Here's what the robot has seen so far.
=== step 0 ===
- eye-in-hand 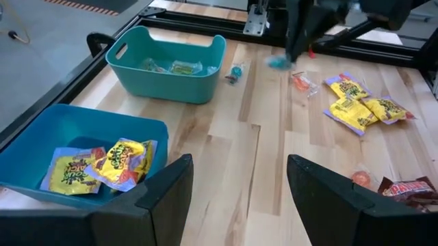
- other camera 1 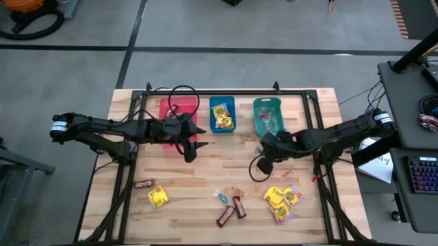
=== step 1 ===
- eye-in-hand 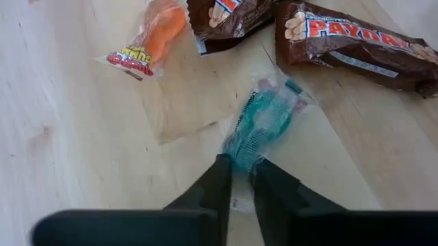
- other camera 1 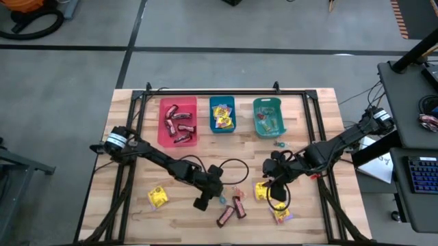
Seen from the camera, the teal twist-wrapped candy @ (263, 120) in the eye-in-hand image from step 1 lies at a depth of 105 millimeters.
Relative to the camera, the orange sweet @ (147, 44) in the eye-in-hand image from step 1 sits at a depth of 118 millimeters.
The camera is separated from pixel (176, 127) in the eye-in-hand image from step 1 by 119 millimeters.
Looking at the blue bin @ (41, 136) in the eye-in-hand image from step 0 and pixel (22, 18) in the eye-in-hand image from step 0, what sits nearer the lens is the blue bin @ (41, 136) in the eye-in-hand image from step 0.
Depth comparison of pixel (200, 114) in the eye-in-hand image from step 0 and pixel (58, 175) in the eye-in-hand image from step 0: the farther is pixel (200, 114) in the eye-in-hand image from step 0.
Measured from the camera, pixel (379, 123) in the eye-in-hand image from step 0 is 417 millimeters away.
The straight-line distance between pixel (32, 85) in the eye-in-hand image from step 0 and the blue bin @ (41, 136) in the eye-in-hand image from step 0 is 1841 millimeters.
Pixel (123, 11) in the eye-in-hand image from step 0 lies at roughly 2514 millimeters from the camera.
